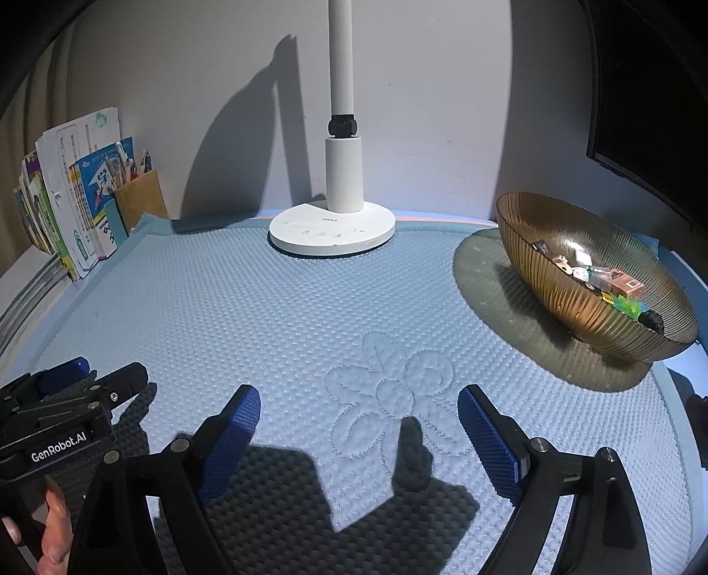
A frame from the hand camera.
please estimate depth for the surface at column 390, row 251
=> About 29.2 cm.
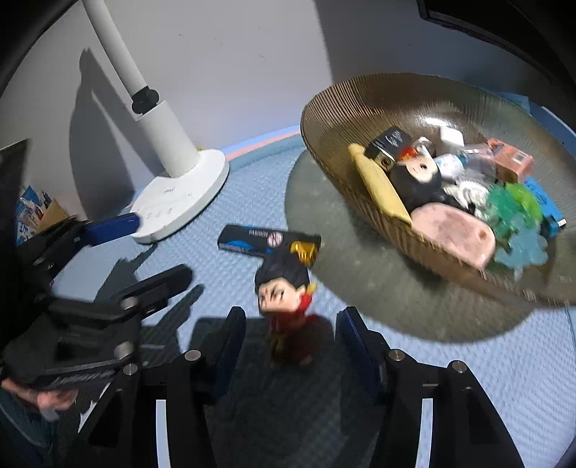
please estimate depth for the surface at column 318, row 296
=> About 13.6 cm.
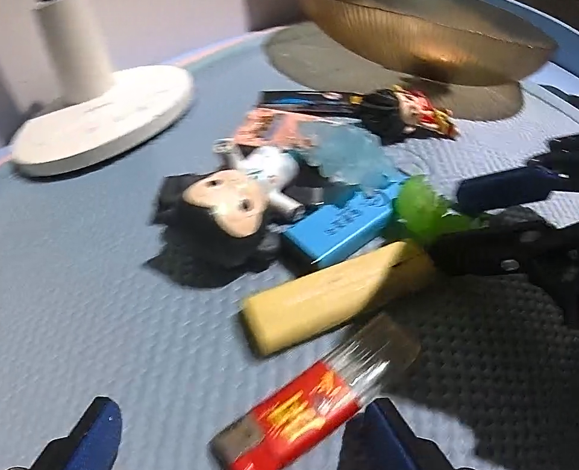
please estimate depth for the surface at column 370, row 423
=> About 10.2 cm.
